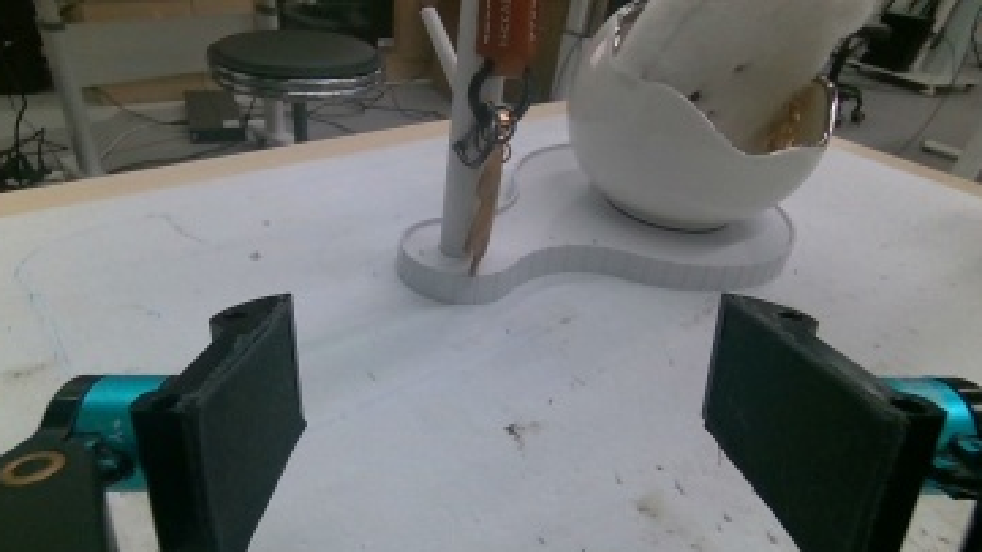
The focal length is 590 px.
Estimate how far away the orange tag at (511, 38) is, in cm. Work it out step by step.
Actual size ≈ 2.1 cm
Opposite edges: (477, 38), (534, 38)
Apparent size = 534 - 477 = 57 px
Distance from the camera = focal length · actual size / apparent size = 590 · 2.1 / 57 = 21.7 cm
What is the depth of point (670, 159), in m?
0.282
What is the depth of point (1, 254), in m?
0.268
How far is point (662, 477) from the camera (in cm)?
20.2
